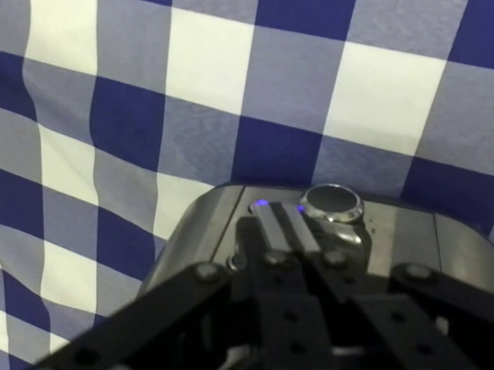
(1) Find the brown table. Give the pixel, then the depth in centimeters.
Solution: Not in the image.
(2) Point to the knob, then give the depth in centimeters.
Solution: <331, 200>, 20.1 cm
